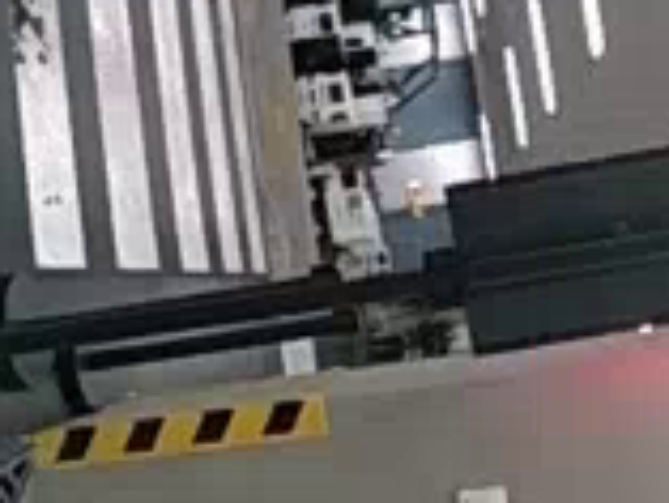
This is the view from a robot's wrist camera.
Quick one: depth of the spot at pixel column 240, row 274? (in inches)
Approximately 228.0 inches.

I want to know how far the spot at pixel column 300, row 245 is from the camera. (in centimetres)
Roughly 767.4 centimetres.

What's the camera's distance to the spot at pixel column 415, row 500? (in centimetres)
Around 245.3 centimetres.

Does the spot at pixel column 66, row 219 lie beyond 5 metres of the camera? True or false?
false

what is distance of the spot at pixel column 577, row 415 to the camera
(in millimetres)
Somewhere near 2427 millimetres.

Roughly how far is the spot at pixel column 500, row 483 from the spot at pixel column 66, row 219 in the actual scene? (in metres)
I get 1.589 metres.

